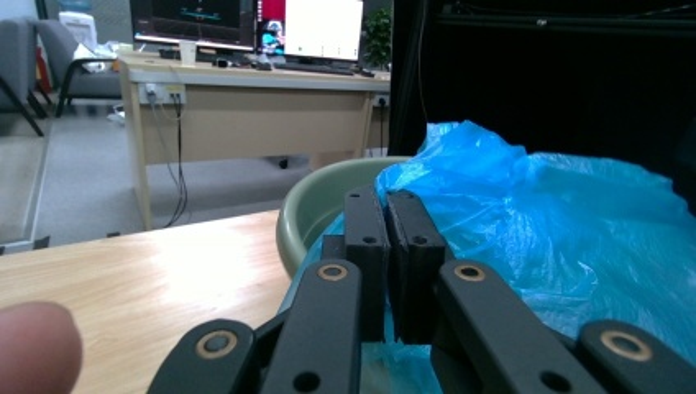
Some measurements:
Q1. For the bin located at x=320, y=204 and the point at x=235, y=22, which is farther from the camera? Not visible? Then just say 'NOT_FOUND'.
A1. point at x=235, y=22

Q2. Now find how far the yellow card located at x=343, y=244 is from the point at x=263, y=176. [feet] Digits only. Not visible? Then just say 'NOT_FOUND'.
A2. NOT_FOUND

